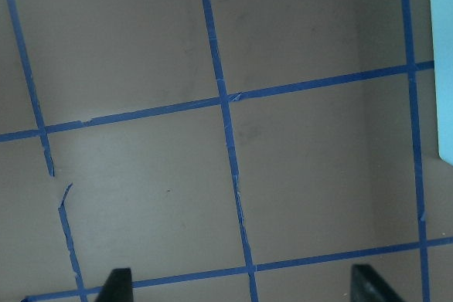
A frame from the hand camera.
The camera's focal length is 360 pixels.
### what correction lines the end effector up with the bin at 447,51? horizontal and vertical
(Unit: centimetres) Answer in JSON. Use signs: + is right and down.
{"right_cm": 25.8, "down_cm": -14.2}

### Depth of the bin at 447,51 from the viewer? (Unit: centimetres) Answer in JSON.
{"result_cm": 41.0}

